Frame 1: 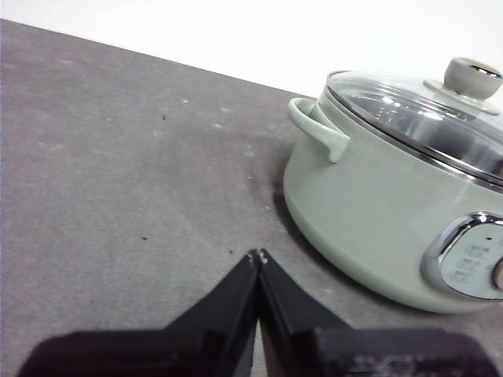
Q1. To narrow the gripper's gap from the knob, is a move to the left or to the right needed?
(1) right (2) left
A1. 1

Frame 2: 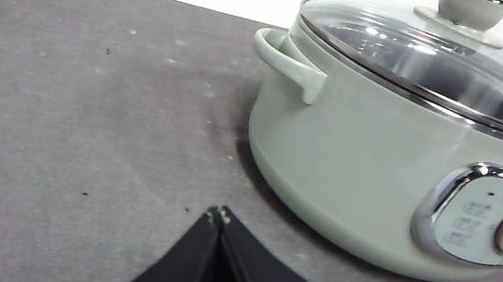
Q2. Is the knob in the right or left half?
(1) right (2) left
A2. 1

